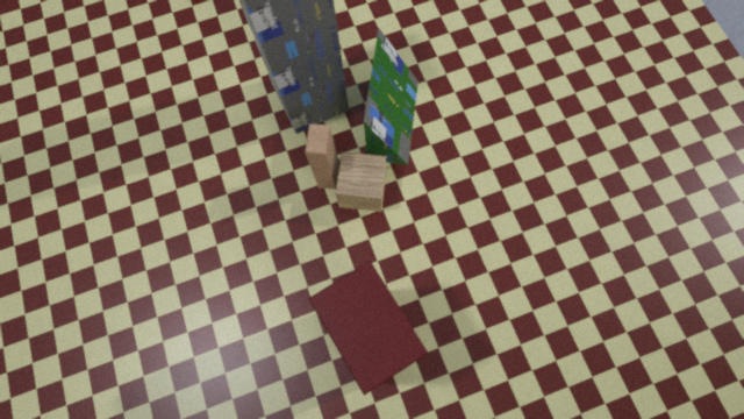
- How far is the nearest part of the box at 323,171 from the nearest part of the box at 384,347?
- 8.5 centimeters
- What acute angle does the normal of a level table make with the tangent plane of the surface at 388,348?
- 90 deg
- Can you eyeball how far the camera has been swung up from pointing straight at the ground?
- 17 deg
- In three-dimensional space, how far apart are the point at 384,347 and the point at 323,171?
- 15.3 centimeters
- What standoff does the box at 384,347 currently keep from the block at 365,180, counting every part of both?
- 6.1 centimeters
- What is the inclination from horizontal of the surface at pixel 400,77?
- 63 deg
